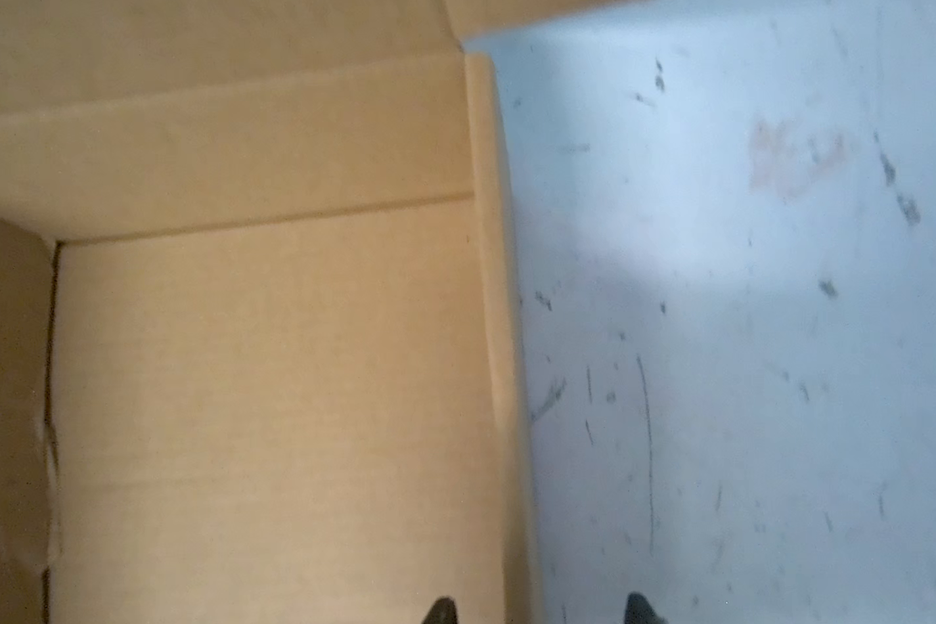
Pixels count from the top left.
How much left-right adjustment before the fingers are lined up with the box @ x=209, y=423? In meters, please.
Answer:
Taken left-right from the claw, the box @ x=209, y=423 is located 0.100m to the left.
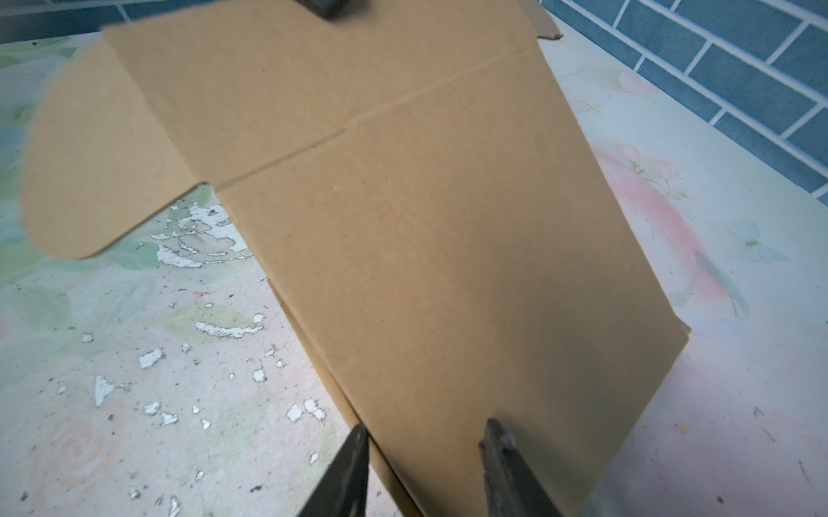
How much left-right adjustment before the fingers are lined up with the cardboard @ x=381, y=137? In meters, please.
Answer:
Taken left-right from the claw, the cardboard @ x=381, y=137 is located 0.014m to the left.
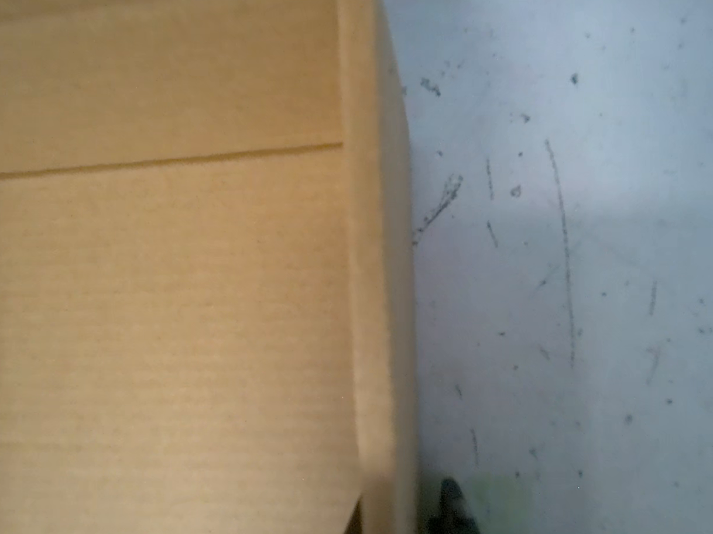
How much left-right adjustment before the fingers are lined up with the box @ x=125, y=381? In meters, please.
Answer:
Taken left-right from the claw, the box @ x=125, y=381 is located 0.074m to the left.
